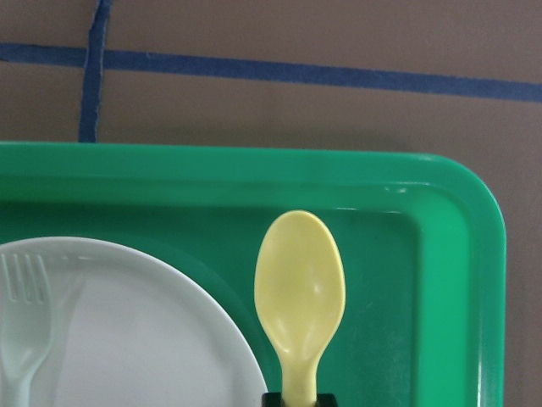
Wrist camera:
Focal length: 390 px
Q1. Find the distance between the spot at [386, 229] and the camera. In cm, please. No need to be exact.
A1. I'd estimate 19 centimeters.

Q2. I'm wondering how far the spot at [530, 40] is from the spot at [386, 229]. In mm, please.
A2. ~124 millimeters

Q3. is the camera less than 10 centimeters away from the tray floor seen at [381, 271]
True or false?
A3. False.

